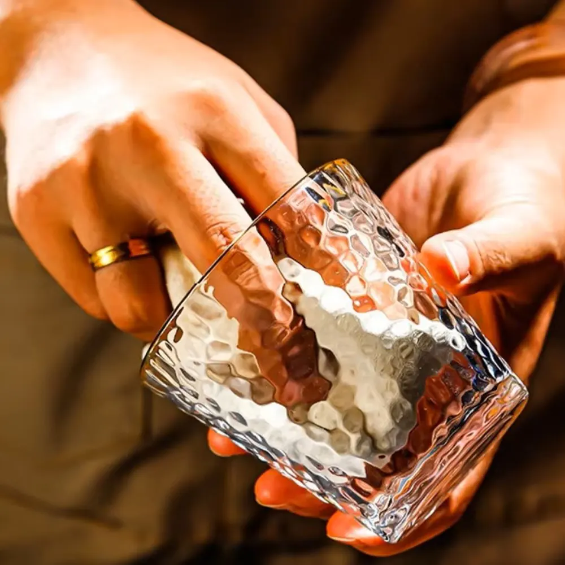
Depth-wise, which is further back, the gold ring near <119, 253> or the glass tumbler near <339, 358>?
gold ring
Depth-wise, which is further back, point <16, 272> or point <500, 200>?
point <16, 272>
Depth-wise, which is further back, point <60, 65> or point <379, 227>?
point <60, 65>
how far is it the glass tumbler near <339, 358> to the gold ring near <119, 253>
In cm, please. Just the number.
9
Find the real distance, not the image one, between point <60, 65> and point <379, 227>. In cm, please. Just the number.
13
